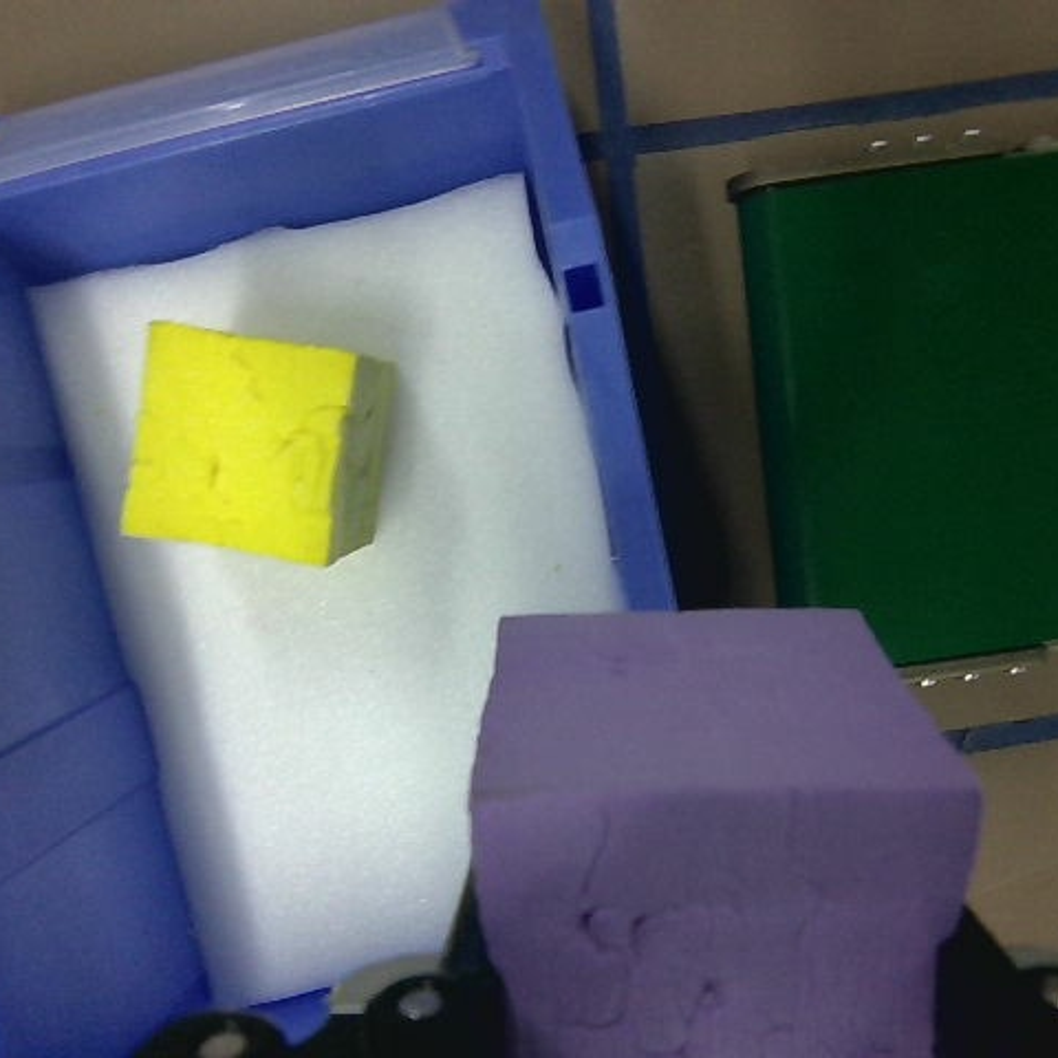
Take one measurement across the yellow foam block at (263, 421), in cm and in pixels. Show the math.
Actual size ~ 6.0 cm
Edges: (243, 550), (276, 341)
Size in the image = sqrt((276 - 243)**2 + (550 - 341)**2) = 212 px
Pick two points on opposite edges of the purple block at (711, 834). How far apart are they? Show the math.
Actual size ~ 5.8 cm
Edges: (474, 834), (975, 834)
Size in the image = 975 - 474 = 501 px
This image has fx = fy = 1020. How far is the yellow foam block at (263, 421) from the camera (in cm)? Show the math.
Distance = focal length * actual size / size in the image = 1020 * 6.0 / 212 = 28.9 cm
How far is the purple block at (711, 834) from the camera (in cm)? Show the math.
Distance = focal length * actual size / size in the image = 1020 * 5.8 / 501 = 11.8 cm
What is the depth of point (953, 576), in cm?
31.7
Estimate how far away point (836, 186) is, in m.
0.304
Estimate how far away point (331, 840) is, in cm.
35.8
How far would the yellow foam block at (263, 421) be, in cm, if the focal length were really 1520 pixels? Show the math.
Distance = focal length * actual size / size in the image = 1520 * 6.0 / 212 = 43.0 cm
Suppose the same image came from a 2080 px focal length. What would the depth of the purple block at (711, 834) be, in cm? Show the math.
Distance = focal length * actual size / size in the image = 2080 * 5.8 / 501 = 24.1 cm
